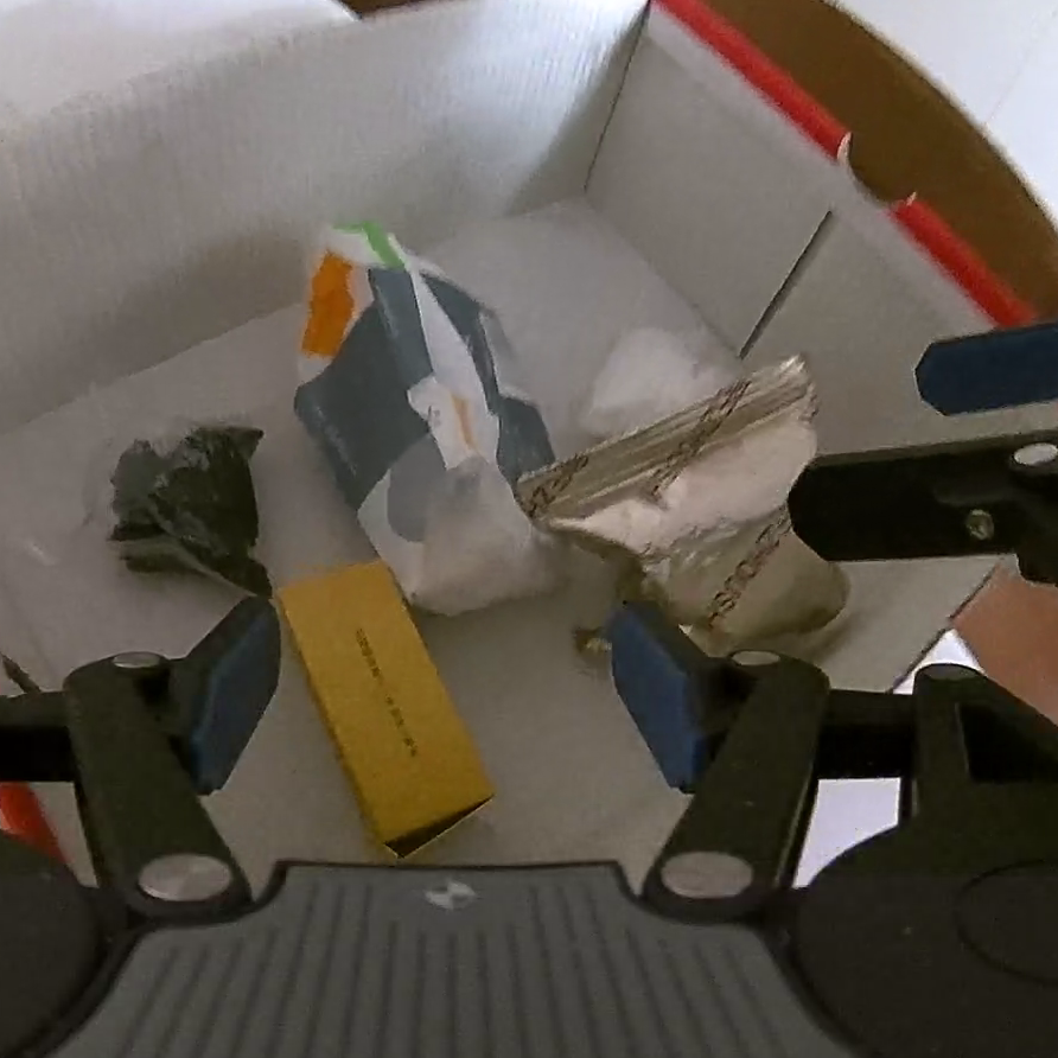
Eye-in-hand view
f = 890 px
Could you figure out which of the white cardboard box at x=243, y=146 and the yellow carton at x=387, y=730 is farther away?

the white cardboard box

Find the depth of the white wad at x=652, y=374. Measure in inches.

~11.6in

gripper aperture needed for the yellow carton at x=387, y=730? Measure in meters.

~0.031m

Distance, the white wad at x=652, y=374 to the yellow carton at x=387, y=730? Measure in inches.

~6.0in

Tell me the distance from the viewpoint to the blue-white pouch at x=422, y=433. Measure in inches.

~8.5in

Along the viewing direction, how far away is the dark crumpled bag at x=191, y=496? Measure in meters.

~0.240m

